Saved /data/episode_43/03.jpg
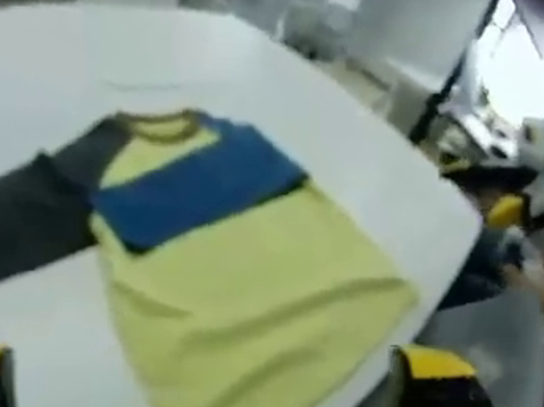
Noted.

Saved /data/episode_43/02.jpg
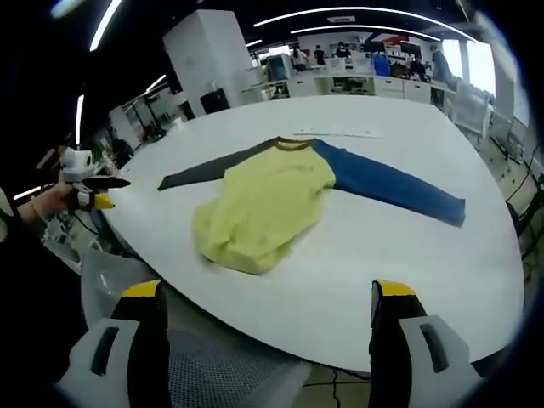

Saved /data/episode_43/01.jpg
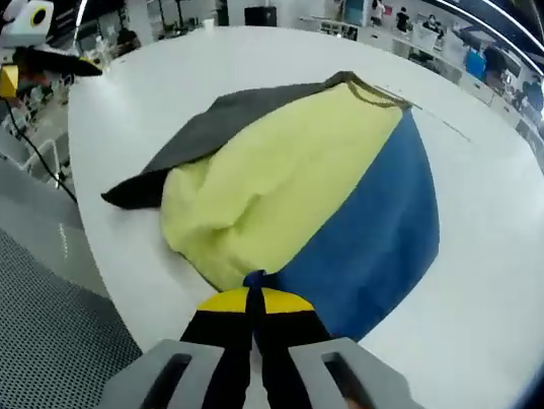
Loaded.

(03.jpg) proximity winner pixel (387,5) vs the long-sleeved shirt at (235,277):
long-sleeved shirt at (235,277)
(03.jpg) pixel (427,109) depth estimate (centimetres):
105.1
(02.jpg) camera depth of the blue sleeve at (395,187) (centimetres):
30.3
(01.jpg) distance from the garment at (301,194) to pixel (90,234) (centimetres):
23.7
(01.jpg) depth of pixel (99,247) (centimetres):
16.7
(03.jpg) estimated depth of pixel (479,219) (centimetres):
77.9
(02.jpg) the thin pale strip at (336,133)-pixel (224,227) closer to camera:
pixel (224,227)
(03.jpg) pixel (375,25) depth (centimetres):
438.6
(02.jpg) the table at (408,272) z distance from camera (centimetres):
19.0
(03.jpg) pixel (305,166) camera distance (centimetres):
55.3
